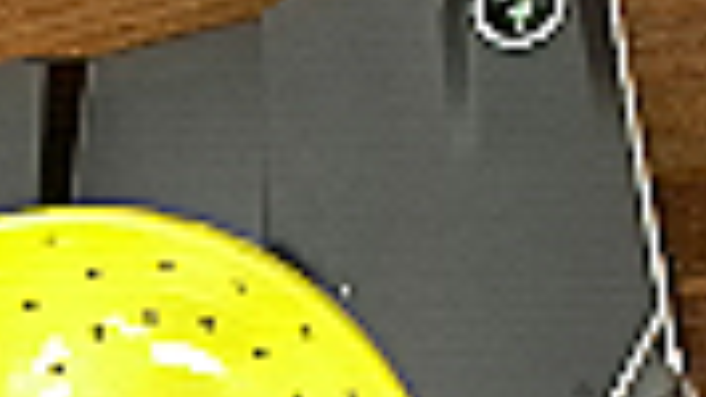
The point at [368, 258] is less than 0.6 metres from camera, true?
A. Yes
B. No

A. Yes

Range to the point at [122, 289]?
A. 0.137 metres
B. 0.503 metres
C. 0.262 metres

A. 0.137 metres

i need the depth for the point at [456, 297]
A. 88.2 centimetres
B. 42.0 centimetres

B. 42.0 centimetres

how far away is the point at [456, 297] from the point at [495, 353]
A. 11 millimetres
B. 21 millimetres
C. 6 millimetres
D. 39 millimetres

D. 39 millimetres

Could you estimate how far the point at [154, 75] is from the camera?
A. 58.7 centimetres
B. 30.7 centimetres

A. 58.7 centimetres

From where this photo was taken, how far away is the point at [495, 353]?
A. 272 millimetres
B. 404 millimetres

B. 404 millimetres

